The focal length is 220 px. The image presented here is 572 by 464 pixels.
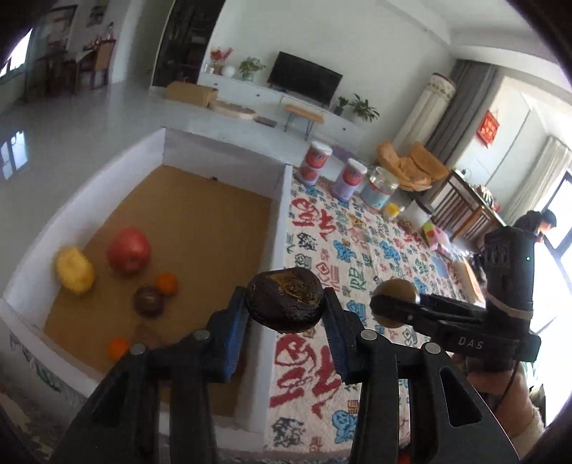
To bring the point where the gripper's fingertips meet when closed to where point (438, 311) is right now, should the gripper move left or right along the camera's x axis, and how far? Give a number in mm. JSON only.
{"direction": "right", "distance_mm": 188}

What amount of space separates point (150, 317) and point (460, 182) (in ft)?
9.065

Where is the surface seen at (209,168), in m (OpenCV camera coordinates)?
(-0.164, -0.152, 0.458)

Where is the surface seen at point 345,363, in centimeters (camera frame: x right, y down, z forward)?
(2.2, 4.6, 6.8)

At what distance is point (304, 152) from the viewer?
2184 millimetres

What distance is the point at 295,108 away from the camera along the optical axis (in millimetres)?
2327

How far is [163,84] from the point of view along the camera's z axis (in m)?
2.228

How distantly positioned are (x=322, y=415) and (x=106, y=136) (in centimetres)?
217.4

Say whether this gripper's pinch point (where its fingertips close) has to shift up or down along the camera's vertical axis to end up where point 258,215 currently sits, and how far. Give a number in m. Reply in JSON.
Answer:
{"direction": "up", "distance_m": 0.077}

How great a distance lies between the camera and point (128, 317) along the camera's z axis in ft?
0.727

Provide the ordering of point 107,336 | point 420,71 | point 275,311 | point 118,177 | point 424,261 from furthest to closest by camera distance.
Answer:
1. point 420,71
2. point 424,261
3. point 118,177
4. point 107,336
5. point 275,311

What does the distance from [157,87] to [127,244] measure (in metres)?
3.346

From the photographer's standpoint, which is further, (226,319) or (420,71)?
(420,71)

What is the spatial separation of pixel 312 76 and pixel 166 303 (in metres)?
2.926

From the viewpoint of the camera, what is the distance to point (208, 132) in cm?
182.2

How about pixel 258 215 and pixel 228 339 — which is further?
pixel 258 215

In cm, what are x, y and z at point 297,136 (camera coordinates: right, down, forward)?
(17.4, -120.9, 248.1)

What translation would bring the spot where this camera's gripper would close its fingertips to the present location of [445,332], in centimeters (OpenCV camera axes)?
(13.8, 4.7, 0.6)

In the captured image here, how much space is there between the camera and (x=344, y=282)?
417mm

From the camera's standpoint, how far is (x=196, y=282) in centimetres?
30.0

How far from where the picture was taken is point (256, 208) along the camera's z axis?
0.462 m

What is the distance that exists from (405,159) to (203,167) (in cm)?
244.6

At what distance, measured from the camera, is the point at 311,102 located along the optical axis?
2469mm

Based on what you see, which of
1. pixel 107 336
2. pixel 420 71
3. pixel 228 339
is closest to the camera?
pixel 228 339

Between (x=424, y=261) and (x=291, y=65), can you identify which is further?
(x=291, y=65)

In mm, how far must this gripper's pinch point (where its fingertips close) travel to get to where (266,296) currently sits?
27

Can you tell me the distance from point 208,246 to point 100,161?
147.1cm
